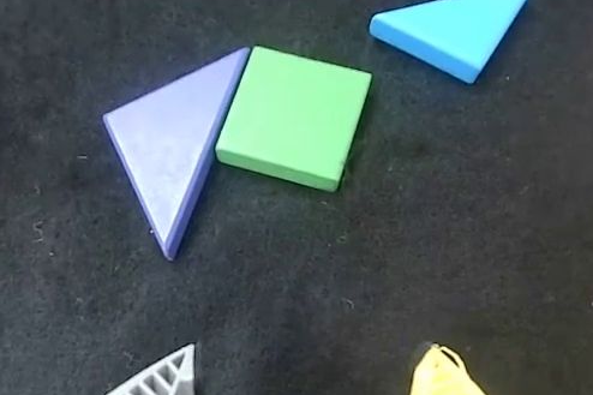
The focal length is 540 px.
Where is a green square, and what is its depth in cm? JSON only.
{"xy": [293, 117], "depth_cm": 15.8}
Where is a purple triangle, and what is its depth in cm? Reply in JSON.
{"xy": [163, 153], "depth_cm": 16.1}
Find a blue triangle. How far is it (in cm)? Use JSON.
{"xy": [456, 28], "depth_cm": 16.1}
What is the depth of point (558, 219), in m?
0.156
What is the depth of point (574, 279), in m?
0.153
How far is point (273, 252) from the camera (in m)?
0.160
